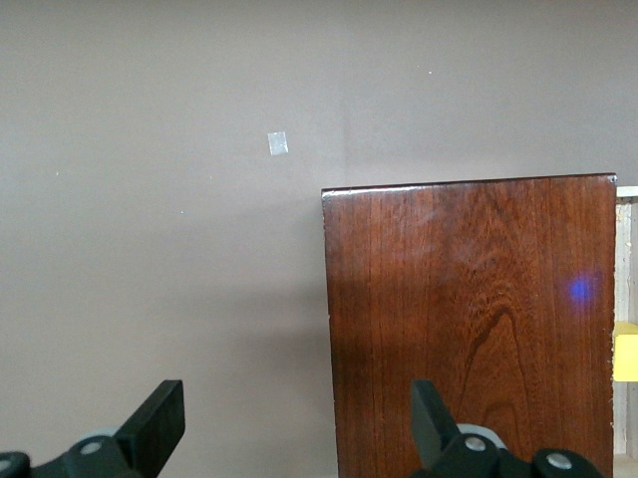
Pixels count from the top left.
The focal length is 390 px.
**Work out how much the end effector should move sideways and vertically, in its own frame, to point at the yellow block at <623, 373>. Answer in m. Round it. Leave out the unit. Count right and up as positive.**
(0.31, -0.09)

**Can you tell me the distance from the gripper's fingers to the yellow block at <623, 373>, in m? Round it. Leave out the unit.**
0.39

